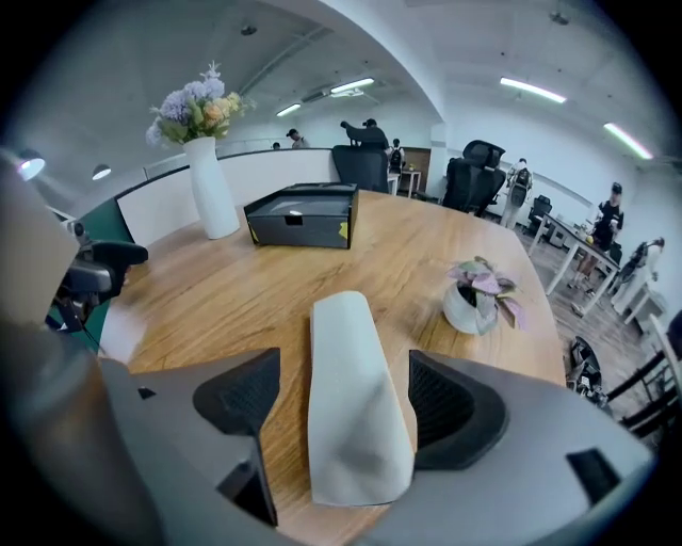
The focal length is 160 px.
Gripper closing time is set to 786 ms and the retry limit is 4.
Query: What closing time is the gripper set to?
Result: The gripper closing time is set to 786 ms.
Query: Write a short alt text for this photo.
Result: Gripper jaws on either side of a white object on a wooden tabletop in a busy workspace.
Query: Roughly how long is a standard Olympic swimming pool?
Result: A standard Olympic swimming pool is 50 metres long.
Query: Depth estimate for the point at (380, 351), please. Use millimeters. Roughly is fine.
Result: Approx. 127 millimeters.
Query: What distance is the point at (342, 204) from the camera at in millimeters? Roughly is fine.
Result: Approx. 316 millimeters.
Query: What distance is the small potted plant @ (476, 300) from the camera at in millimeters? Roughly is fine.
Result: Approx. 115 millimeters.
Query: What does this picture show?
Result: A fisheye view past a gripper's two jaws shows a wooden table with a pale rounded object, a dark box and some plants on it, in a large room with people in the background.
